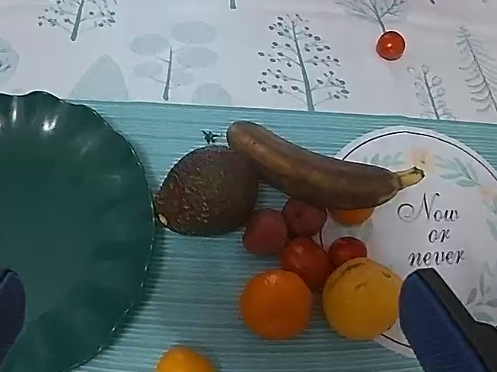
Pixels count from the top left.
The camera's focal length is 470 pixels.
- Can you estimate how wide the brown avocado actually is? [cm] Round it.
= 6
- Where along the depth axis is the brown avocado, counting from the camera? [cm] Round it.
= 30
